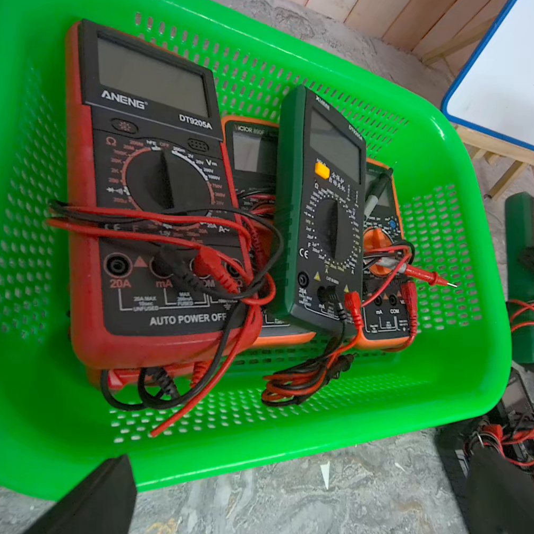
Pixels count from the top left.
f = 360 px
Between the green multimeter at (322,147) and the bright green basket at (28,422), which one has the shorter length in reality?
the green multimeter

The bright green basket at (28,422) won't move. To reach it, does the green multimeter go up or down in the image?
down

If the green multimeter were picked up and set down at the bright green basket at (28,422), which way would it have moved across the image: left or right?
left

compared to the bright green basket at (28,422), is the green multimeter farther from or closer to the camera?
farther

